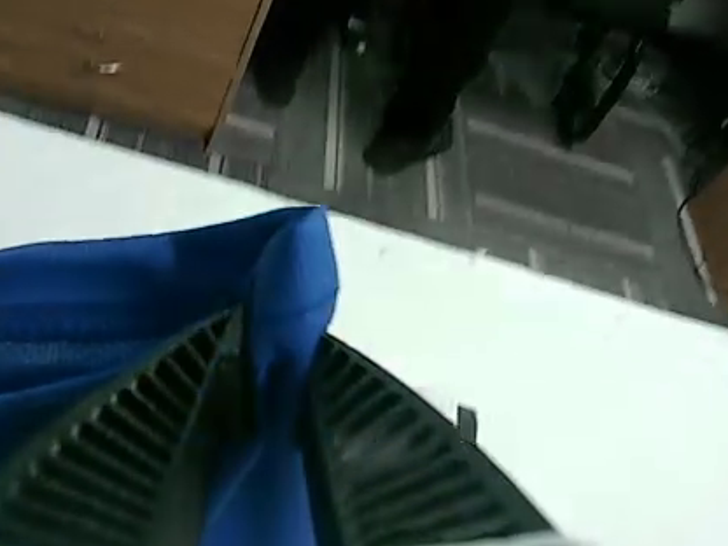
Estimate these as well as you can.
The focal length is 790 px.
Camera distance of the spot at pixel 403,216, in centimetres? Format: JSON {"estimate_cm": 159.3}
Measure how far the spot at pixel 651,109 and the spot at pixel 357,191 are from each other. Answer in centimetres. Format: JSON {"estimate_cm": 103.2}
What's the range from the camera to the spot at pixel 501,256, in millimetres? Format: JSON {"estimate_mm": 1640}
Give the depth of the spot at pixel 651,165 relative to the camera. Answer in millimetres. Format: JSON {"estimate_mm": 2028}
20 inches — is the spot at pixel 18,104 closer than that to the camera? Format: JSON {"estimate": false}
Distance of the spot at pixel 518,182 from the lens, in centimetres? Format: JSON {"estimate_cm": 178.6}
